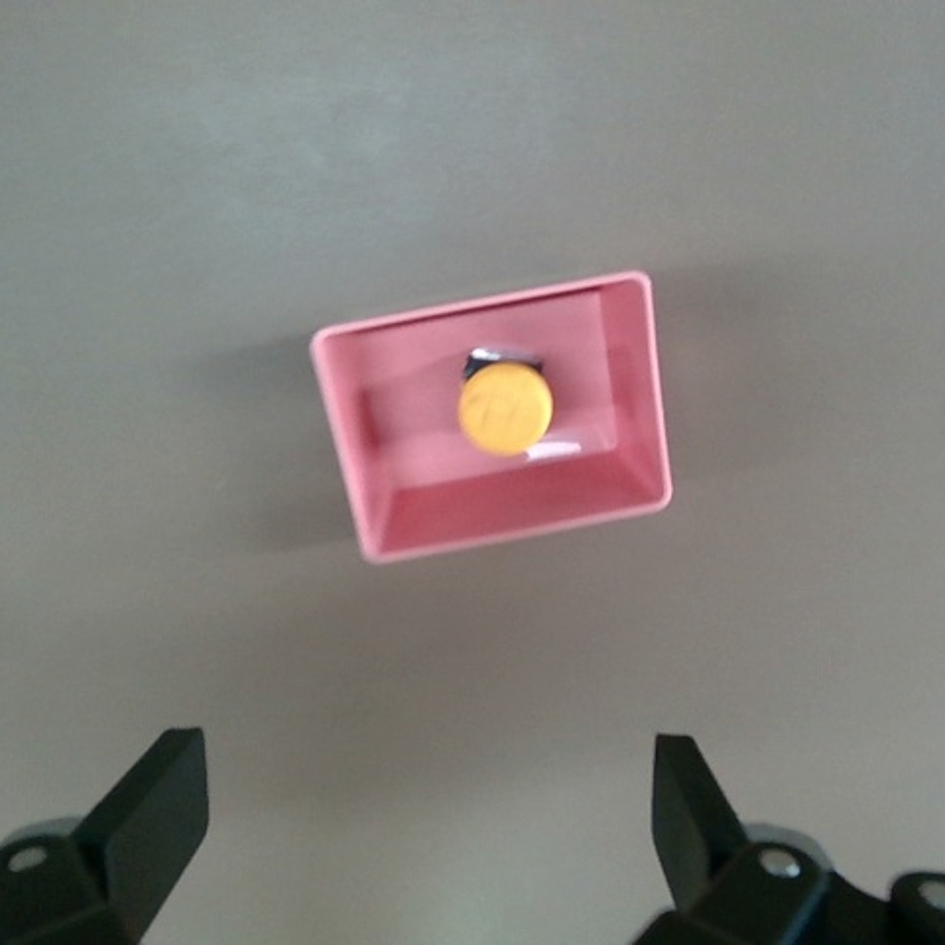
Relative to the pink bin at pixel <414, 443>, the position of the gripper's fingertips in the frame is lower.
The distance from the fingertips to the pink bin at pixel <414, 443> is 25.5 centimeters.
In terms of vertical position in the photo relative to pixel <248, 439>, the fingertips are further down.
